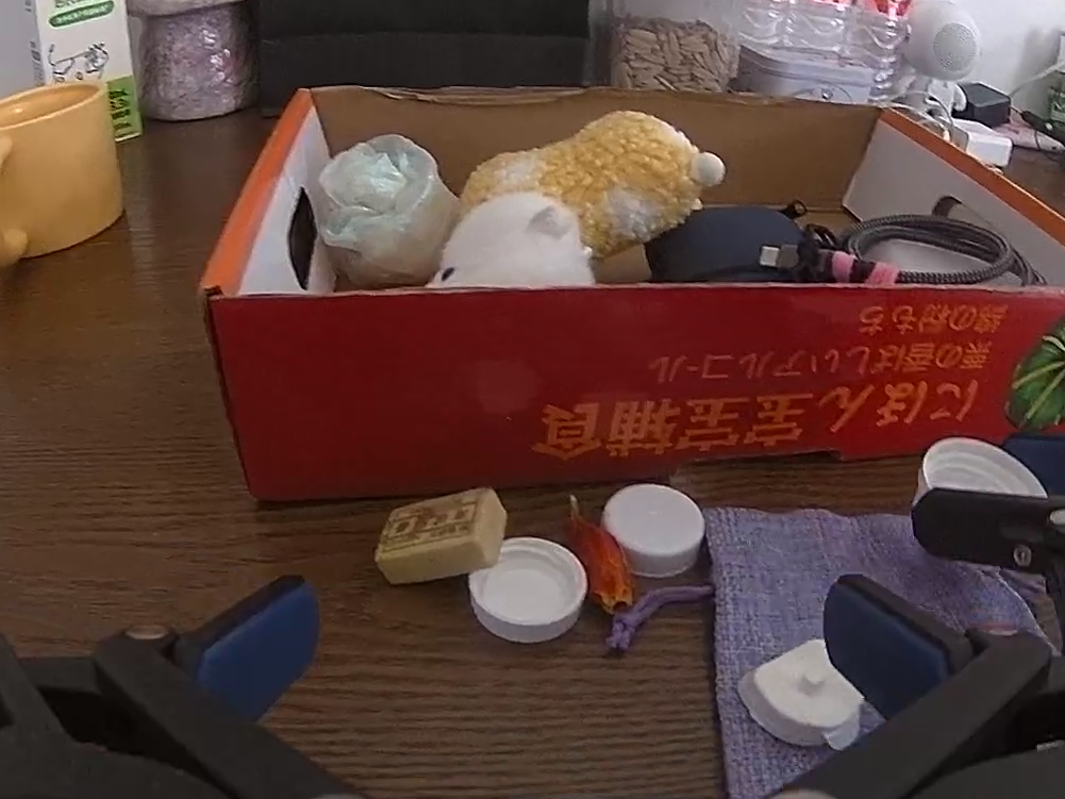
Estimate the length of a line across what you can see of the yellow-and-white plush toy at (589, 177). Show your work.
Real span ≈ 5.1 cm
Edge pixels: (574, 135), (617, 252)
Span in the image = √((617 − 574)² + (252 − 135)²) = 125 px
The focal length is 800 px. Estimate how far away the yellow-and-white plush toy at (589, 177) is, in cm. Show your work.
Distance = focal length × real span / span in the image = 800 × 5.1 / 125 = 32.6 cm
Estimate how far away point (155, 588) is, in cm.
19.6
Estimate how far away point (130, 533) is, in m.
0.211
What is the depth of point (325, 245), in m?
0.324
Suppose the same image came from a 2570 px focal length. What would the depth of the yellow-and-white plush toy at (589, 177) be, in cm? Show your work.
Distance = focal length × real span / span in the image = 2570 × 5.1 / 125 = 104.9 cm
